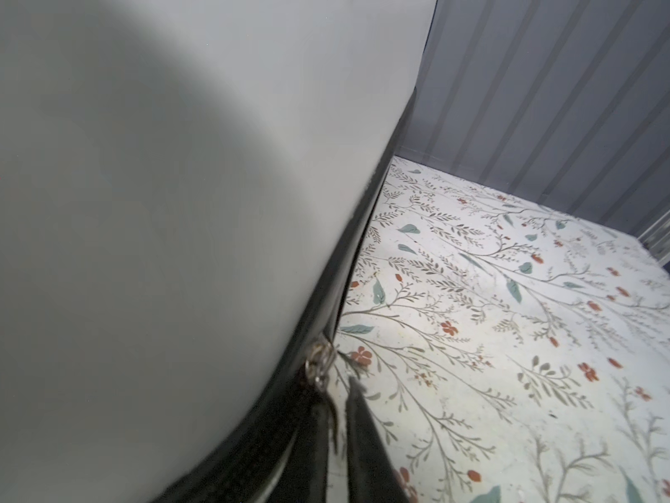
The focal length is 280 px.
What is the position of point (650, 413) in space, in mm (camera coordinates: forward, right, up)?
(233, 261, -125)

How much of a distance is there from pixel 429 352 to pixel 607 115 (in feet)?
1.572

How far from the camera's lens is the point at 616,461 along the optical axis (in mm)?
200

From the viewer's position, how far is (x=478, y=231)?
0.383 m

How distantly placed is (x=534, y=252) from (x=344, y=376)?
0.324 metres

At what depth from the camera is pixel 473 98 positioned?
0.463m

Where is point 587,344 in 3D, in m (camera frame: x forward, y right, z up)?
(0.274, 0.247, -0.085)

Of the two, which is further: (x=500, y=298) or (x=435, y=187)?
(x=435, y=187)

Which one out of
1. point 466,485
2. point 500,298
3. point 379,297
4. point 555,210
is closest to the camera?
point 466,485

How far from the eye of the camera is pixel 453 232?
0.368m

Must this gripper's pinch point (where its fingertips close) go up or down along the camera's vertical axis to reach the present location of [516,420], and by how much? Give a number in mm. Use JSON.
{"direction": "down", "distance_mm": 67}

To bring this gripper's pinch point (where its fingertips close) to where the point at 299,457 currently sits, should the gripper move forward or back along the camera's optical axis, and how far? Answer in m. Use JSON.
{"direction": "back", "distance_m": 0.028}

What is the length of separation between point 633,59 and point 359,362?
54.4 cm

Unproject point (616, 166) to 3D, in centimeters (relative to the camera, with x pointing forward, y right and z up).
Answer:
(45.9, 46.8, 13.2)

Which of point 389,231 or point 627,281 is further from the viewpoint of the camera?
point 627,281

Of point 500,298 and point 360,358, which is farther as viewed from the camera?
point 500,298

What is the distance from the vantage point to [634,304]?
33.7 cm

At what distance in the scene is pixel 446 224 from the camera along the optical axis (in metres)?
0.381

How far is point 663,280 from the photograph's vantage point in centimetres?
39.1

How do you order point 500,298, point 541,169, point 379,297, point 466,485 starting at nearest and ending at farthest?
point 466,485 < point 379,297 < point 500,298 < point 541,169

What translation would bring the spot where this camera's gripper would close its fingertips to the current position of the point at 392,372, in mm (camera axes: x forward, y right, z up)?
(118, 43, -37)

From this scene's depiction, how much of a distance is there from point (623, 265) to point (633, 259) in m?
0.038

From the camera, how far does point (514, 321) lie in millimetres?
277

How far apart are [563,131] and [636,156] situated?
4.64 inches

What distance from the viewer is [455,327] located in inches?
10.10

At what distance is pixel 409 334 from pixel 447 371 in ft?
0.127

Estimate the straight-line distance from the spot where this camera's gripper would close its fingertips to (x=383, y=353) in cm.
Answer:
13.5
